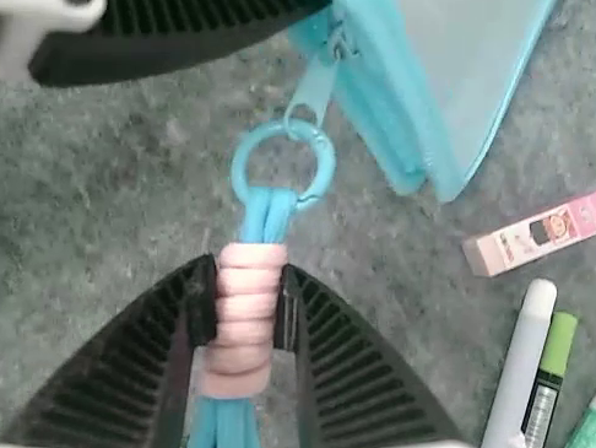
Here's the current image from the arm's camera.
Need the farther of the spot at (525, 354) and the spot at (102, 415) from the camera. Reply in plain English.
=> The spot at (525, 354) is farther.
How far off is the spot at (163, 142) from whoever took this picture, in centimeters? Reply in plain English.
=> The depth is 21.0 centimeters.
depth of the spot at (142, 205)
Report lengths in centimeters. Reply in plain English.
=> About 20.9 centimeters.
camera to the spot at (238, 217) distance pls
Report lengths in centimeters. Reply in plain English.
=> I'd estimate 21.5 centimeters.
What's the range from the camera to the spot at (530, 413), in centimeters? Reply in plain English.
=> Approximately 23.4 centimeters.
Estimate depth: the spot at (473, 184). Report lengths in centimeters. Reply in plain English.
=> Approximately 23.2 centimeters.
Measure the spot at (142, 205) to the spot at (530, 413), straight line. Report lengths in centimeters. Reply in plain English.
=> Roughly 17.7 centimeters.
